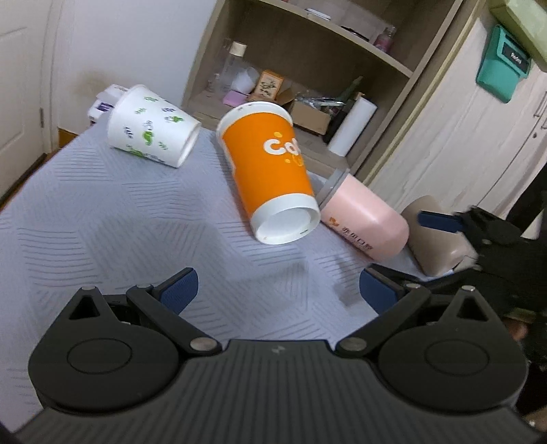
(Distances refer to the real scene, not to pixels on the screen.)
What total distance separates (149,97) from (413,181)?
0.617 metres

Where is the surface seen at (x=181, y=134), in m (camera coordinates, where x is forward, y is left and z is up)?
(0.212, 0.087, 0.070)

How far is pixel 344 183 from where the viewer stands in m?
0.259

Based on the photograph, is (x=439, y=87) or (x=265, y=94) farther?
(x=265, y=94)

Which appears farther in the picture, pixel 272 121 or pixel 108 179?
pixel 272 121

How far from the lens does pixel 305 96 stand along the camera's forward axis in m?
0.786

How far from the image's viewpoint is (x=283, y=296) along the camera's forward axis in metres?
0.200

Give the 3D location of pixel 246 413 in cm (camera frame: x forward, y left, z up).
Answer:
(3.8, 0.6, -4.0)

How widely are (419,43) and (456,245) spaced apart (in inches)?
20.54

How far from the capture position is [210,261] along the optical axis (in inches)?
7.61

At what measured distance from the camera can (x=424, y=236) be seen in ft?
1.020

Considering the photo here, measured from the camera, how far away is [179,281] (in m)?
0.116

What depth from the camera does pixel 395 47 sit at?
1.931 feet

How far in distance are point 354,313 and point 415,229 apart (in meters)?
0.179

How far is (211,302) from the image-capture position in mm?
170

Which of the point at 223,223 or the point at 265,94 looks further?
the point at 265,94

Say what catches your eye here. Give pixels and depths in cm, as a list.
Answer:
- tan cup [434, 239]: 29.7 cm
- pink cup [366, 219]: 25.8 cm
- orange cup [270, 171]: 21.3 cm
- paper roll [352, 126]: 64.3 cm
- grey patterned table [103, 222]: 16.8 cm
- pale cabinet [479, 137]: 48.5 cm

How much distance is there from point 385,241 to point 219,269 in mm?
177
